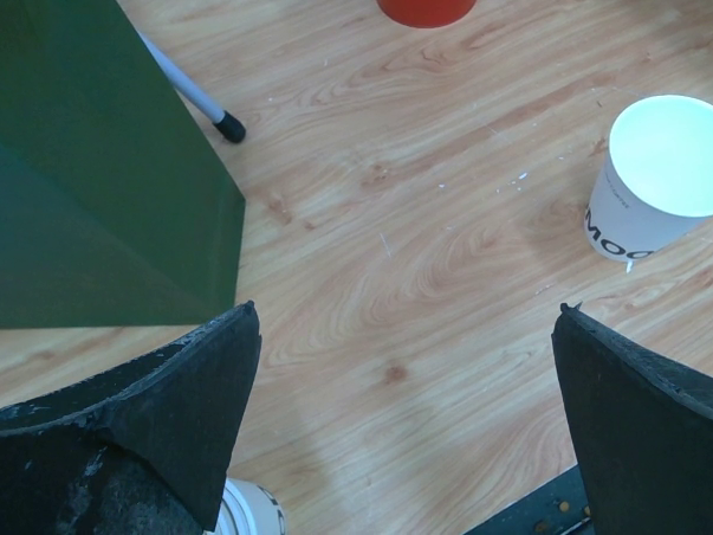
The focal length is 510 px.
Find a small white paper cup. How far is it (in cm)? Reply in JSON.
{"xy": [675, 176], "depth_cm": 31.4}
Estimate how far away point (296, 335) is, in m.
0.39
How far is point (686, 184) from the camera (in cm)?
31.2
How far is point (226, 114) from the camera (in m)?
0.44
